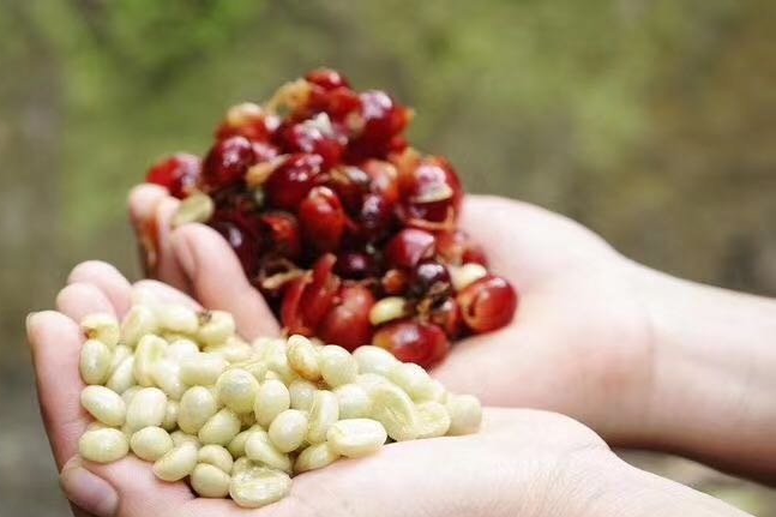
Q1. how wide is the pale green coffee bean at (259, 486), more than 20 mm? Yes or no?
A1. no

Q2. Find the depth of the pile of pale coffee bean at (245, 400).
A2. 341 mm

Q3. If I drew a straight line from the pile of pale coffee bean at (245, 400) to the pale green coffee bean at (259, 486), how long would it be?
A3. 25 mm

Q4. The pile of pale coffee bean at (245, 400) — real length?
A4. 83 mm

Q5. Check which of the pale green coffee bean at (259, 486) and the pile of red coffee cherry at (343, 220) is farther from the camera.
A5. the pile of red coffee cherry

